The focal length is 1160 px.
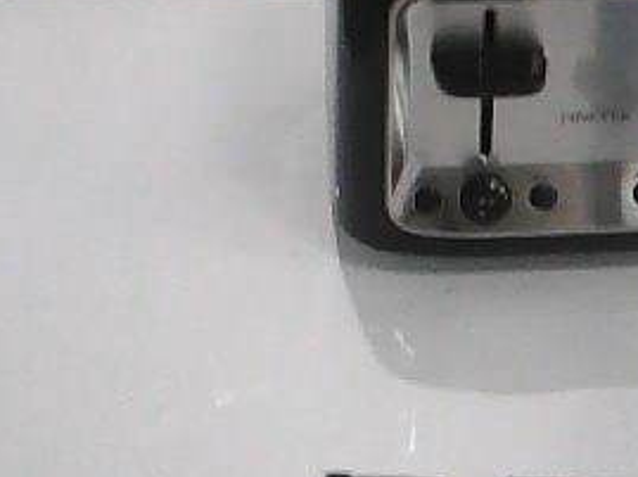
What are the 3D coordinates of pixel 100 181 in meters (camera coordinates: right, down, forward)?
(-0.128, -0.033, 0.719)

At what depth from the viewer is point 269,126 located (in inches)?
29.91

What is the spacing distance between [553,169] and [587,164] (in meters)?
0.02

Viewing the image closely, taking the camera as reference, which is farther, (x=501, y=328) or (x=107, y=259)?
(x=107, y=259)

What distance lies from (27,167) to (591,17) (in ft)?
1.19

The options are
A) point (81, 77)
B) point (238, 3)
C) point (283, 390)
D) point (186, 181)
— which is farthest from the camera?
point (238, 3)

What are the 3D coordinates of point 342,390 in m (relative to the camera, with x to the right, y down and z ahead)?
(0.011, 0.073, 0.558)

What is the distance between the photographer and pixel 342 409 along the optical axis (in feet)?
1.80

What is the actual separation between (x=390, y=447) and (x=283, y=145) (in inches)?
10.58

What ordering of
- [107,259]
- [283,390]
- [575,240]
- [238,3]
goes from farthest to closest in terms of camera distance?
[238,3]
[107,259]
[575,240]
[283,390]

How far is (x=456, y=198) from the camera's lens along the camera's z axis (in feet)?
1.96

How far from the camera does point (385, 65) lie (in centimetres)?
56.0

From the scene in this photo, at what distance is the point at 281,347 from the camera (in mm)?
587

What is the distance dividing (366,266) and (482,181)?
84 mm

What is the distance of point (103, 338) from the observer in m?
0.60

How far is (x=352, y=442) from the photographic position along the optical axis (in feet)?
1.74

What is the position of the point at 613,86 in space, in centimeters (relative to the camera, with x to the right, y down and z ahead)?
(14.4, -7.5, 56.4)

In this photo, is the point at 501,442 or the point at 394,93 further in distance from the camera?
the point at 394,93

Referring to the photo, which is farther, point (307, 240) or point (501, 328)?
point (307, 240)

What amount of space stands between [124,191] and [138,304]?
10.8 cm

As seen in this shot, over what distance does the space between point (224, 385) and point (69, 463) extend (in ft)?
0.26

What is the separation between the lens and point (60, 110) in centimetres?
78.8

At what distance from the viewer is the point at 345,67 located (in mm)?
574
